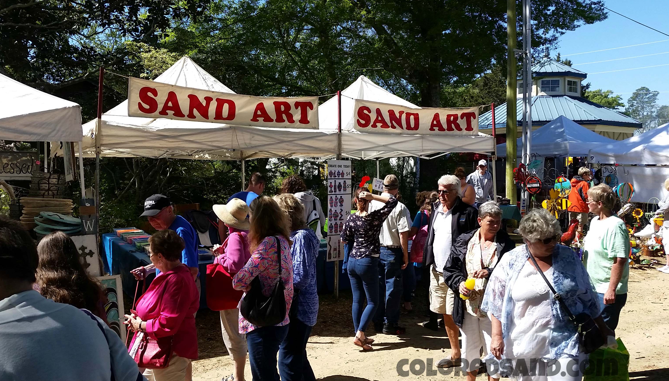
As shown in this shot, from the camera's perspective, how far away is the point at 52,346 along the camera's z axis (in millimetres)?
1547

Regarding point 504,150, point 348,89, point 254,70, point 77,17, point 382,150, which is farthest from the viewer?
point 504,150

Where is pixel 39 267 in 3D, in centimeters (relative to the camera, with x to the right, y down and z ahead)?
(-142, 37, 249)

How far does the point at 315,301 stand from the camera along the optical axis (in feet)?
11.6

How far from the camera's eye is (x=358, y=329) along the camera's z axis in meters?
5.48

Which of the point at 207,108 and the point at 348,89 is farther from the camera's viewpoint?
the point at 348,89

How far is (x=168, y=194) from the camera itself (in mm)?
15521

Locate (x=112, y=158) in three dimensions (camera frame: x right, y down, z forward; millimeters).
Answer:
(-6682, -972, 15560)

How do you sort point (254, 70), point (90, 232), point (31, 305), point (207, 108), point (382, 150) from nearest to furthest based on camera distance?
1. point (31, 305)
2. point (90, 232)
3. point (207, 108)
4. point (382, 150)
5. point (254, 70)

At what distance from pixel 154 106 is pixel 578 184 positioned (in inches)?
359

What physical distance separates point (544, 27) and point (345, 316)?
16268 millimetres

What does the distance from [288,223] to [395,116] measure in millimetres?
4620

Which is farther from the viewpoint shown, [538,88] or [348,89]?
[538,88]

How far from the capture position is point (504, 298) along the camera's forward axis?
10.2ft

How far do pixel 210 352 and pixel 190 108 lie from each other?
105 inches

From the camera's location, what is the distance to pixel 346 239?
219 inches

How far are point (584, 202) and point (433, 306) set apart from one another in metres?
7.81

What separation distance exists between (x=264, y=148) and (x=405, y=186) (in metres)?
11.9

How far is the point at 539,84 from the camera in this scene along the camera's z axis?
1179 inches

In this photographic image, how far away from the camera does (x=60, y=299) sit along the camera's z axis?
7.80 ft

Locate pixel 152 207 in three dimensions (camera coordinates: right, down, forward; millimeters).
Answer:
(-1407, 128, 4003)

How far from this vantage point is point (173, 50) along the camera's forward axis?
55.6 feet
